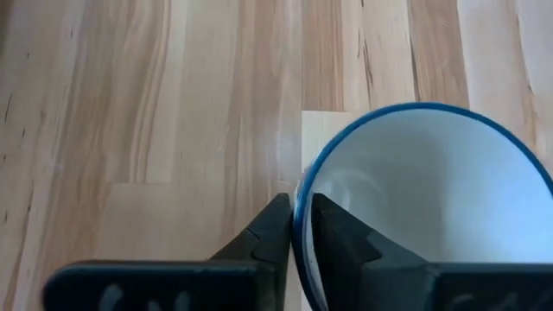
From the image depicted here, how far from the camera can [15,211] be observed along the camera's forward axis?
177mm

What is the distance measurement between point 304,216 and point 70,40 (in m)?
0.22

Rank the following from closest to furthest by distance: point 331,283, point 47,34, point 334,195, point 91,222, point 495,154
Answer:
1. point 331,283
2. point 495,154
3. point 334,195
4. point 91,222
5. point 47,34

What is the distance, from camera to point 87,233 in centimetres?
17.7

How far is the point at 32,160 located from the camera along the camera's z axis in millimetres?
183

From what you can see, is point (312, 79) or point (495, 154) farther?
point (312, 79)

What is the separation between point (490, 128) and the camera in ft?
0.33

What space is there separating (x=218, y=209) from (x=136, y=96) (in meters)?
0.10

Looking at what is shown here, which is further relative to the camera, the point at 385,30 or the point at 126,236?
the point at 385,30

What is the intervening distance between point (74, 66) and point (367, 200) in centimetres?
21.8

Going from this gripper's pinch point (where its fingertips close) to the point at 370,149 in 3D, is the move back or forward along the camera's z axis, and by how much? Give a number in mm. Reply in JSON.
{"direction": "forward", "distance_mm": 23}

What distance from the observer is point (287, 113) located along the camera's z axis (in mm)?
201

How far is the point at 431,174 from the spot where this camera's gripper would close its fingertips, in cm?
6.5

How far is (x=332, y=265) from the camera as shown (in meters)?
0.08

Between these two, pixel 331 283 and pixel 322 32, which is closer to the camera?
pixel 331 283

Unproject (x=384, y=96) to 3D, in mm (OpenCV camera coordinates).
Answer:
(80, -46, 208)

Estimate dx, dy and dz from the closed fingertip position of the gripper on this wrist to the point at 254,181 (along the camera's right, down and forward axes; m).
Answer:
(-0.026, -0.003, 0.081)

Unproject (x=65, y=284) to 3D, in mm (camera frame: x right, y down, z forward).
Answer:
(-27, 16, 34)

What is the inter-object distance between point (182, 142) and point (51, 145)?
8.7 cm

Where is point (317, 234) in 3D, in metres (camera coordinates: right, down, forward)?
(0.013, 0.026, 0.094)

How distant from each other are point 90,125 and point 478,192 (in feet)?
0.74

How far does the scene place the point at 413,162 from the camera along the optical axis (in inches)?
5.14

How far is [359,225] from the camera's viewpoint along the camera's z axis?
7.7cm

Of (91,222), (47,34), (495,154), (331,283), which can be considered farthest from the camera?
(47,34)

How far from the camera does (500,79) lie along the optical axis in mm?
218

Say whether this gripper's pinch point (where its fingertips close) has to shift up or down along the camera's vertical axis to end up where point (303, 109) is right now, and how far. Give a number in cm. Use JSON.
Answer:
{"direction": "up", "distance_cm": 5.4}

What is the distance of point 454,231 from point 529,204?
3.5 cm
